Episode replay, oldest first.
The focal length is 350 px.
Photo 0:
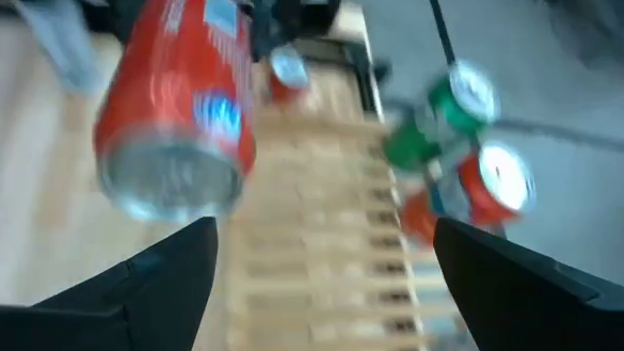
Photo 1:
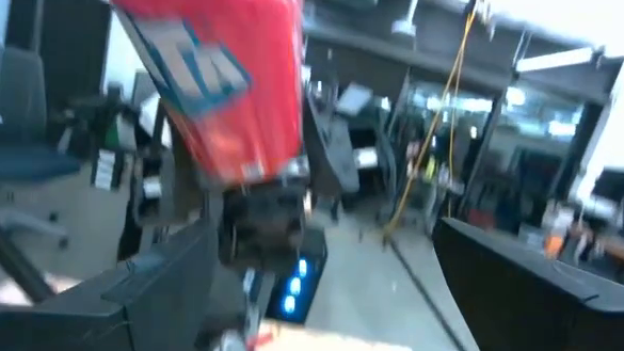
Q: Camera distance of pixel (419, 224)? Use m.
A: Around 4.584 m.
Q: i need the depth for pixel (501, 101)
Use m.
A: Around 4.274 m.
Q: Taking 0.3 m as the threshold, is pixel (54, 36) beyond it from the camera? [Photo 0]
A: Yes.
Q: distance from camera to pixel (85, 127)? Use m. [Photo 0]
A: Around 0.489 m.
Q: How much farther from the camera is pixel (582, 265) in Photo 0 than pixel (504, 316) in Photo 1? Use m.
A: 1.724 m.
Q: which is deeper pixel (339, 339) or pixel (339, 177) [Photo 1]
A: Pixel (339, 339).
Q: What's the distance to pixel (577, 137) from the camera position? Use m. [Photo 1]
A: Around 4.210 m.
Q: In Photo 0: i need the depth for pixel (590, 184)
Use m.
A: Around 2.092 m.
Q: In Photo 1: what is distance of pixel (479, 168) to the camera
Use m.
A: Around 4.436 m.
